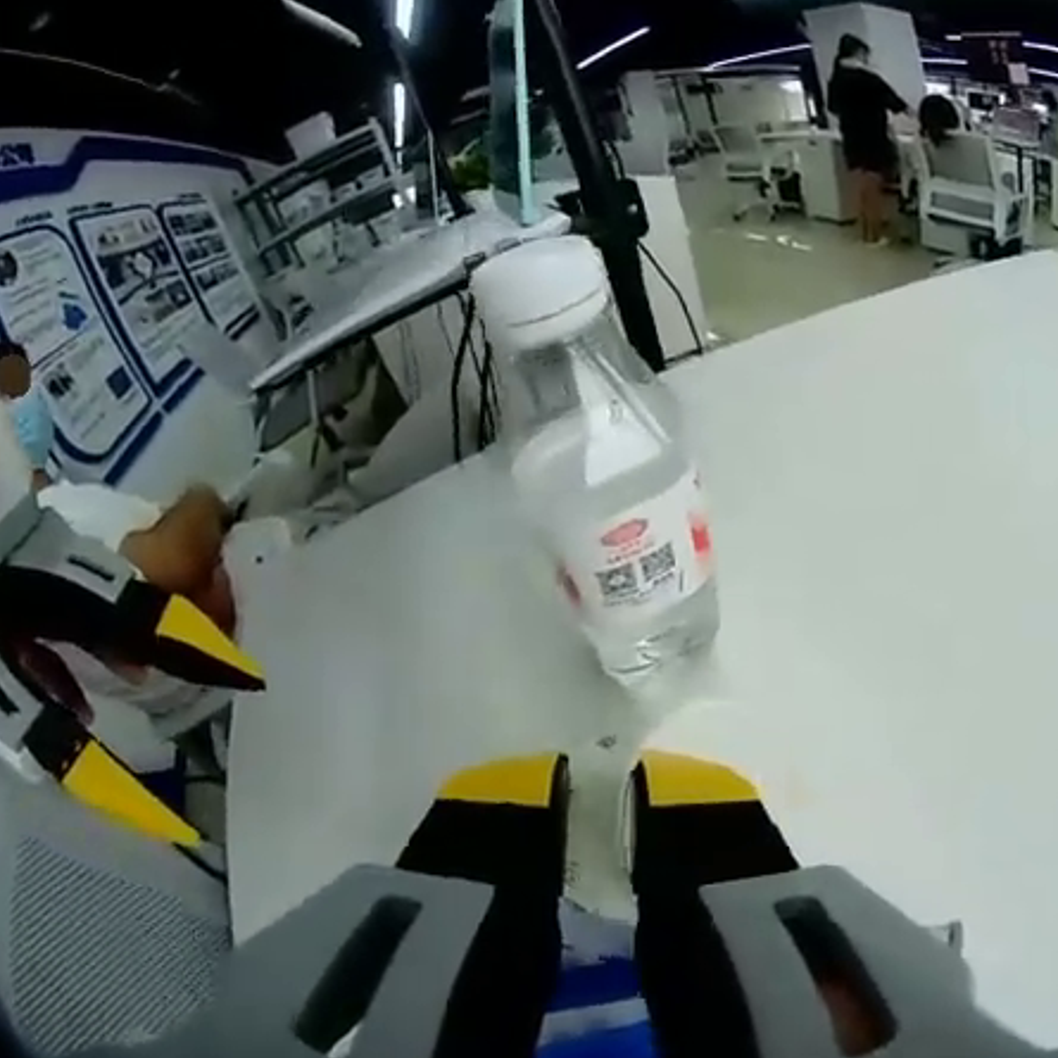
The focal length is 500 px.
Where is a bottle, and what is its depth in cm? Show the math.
Position in the image: (605, 476)
Edge pixels: (514, 482), (677, 433)
Span in the image = sqrt((677 - 514)^2 + (482 - 433)^2) = 170 px
Physical span ≈ 4.7 cm
Depth = focal length * physical span / span in the image = 500 * 4.7 / 170 = 13.8 cm
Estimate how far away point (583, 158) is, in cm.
37.9
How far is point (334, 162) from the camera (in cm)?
326.4
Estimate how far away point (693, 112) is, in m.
3.241
